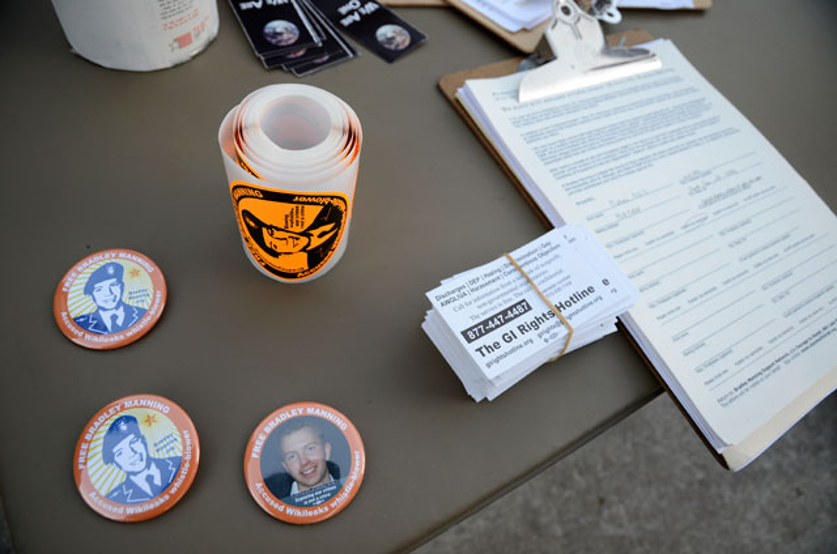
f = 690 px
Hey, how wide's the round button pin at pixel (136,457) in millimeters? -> 55 mm.
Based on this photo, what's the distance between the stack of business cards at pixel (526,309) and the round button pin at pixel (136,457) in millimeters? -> 178 mm.
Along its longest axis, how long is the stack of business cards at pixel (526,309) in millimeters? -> 90 mm.
